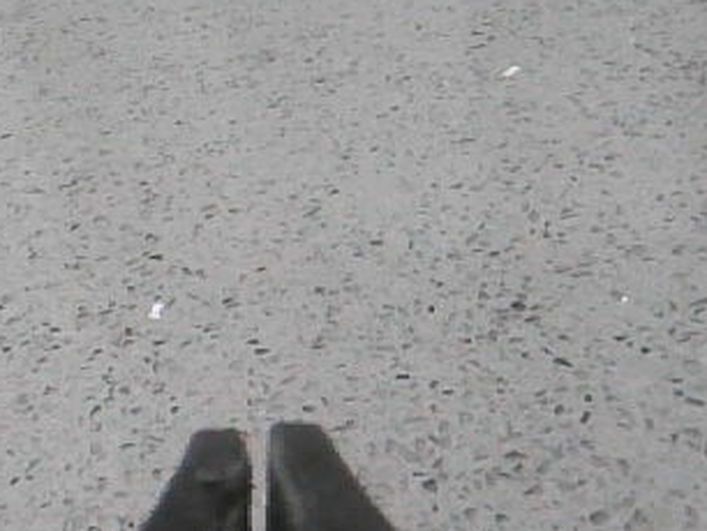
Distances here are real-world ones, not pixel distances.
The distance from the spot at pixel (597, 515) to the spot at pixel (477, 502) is 2 centimeters.
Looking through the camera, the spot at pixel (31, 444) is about 19 centimeters away.
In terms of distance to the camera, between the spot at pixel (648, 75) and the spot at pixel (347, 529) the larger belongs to the spot at pixel (648, 75).
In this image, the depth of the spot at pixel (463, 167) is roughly 26 centimeters.
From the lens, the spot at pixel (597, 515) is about 17 centimeters away.
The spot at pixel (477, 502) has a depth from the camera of 18 centimeters.
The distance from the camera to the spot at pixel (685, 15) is 31 centimeters.
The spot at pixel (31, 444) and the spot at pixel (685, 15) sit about 21 centimeters from each other.
